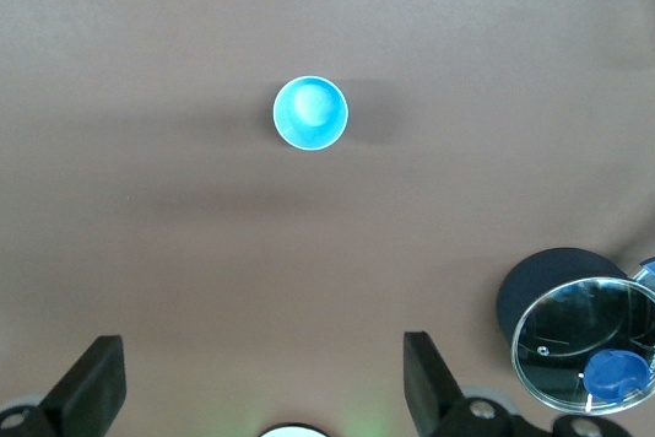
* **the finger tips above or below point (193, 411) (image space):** above
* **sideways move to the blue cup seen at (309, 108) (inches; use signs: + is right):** 1.1
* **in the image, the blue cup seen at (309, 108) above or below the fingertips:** above
